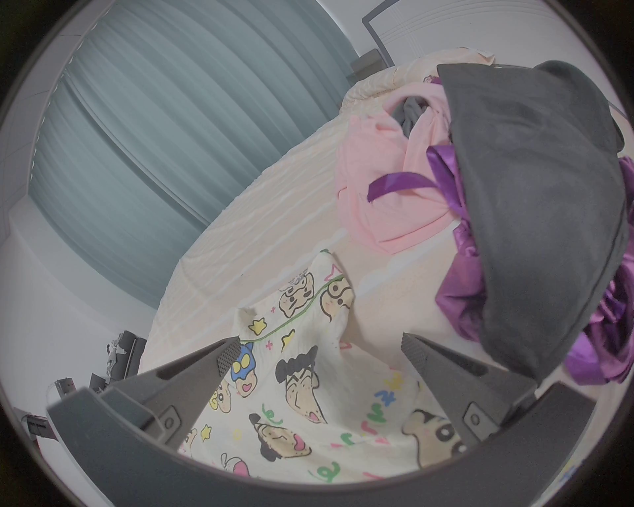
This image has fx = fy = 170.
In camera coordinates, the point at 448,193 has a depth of eleven centimetres.
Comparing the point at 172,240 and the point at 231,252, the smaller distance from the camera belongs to the point at 231,252.
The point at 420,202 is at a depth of thirteen centimetres.
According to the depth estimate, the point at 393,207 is fourteen centimetres from the camera.
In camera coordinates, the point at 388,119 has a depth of fifteen centimetres.
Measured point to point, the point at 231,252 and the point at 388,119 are forty centimetres apart.
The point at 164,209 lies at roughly one hundred eight centimetres from the camera.
